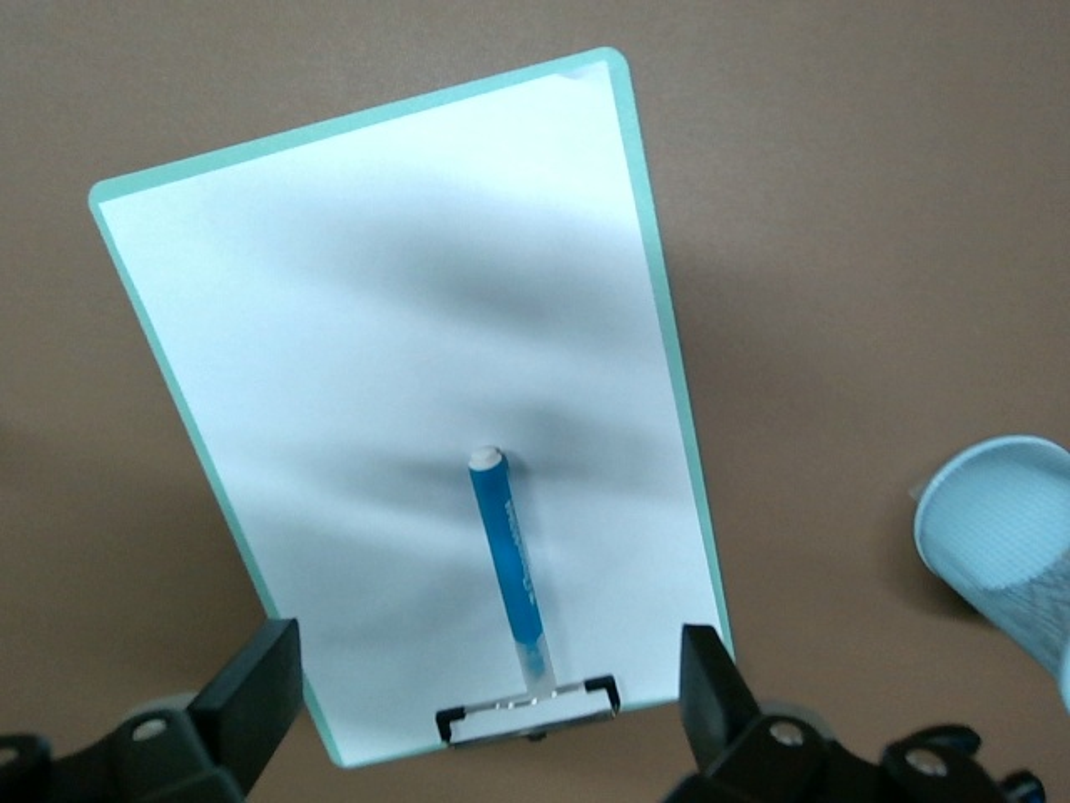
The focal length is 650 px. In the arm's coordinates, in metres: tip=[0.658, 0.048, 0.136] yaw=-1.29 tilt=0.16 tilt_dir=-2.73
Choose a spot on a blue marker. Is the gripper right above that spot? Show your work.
Blue marker: at (489, 467)
Spot straight below the gripper: (505, 458)
Error right in the picture ≈ -0.007 m
Error up in the picture ≈ -0.001 m
Picture right, in the arm's axes = (cos(yaw), sin(yaw)) = (cos(-1.29), sin(-1.29)) = (0.277, -0.961)
Picture up, in the arm's axes = (-sin(yaw), cos(yaw)) = (0.961, 0.277)
Move = error right × picture right + error up × picture up = -0.007 × (0.277, -0.961) + (-0.001) × (0.961, 0.277) = (-0.003, 0.006) m
Goal = tip + move = (0.658, 0.048) + (-0.003, 0.006) = (0.655, 0.054) m
Distance to move = √((-0.003)² + 0.006²) = 0.007 m
Lined up (within 0.02 m)? 0.007 < 0.02, so yes
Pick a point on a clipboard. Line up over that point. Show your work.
Clipboard: at (385, 291)
Spot straight below the gripper: (505, 458)
Error right in the picture ≈ -0.049 m
Error up in the picture ≈ 0.075 m
Picture right, in the arm's axes = (cos(yaw), sin(yaw)) = (cos(-1.29), sin(-1.29)) = (0.277, -0.961)
Picture up, in the arm's axes = (-sin(yaw), cos(yaw)) = (0.961, 0.277)
Move = error right × picture right + error up × picture up = -0.049 × (0.277, -0.961) + 0.075 × (0.961, 0.277) = (0.059, 0.068) m
Goal = tip + move = (0.658, 0.048) + (0.059, 0.068) = (0.717, 0.116) m
Distance to move = √(0.059² + 0.068²) = 0.090 m
Lined up before the move (within 0.02 m)? 0.090 ≥ 0.02, so no
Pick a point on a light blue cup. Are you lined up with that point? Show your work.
Light blue cup: at (993, 509)
Spot straight below the gripper: (505, 458)
Error right in the picture ≈ 0.226 m
Error up in the picture ≈ -0.027 m
Picture right, in the arm's axes = (cos(yaw), sin(yaw)) = (cos(-1.29), sin(-1.29)) = (0.277, -0.961)
Picture up, in the arm's axes = (-sin(yaw), cos(yaw)) = (0.961, 0.277)
Move = error right × picture right + error up × picture up = 0.226 × (0.277, -0.961) + (-0.027) × (0.961, 0.277) = (0.037, -0.225) m
Goal = tip + move = (0.658, 0.048) + (0.037, -0.225) = (0.695, -0.177) m
Distance to move = √(0.037² + (-0.225)²) = 0.228 m
Lined up (within 0.02 m)? 0.228 ≥ 0.02, so no
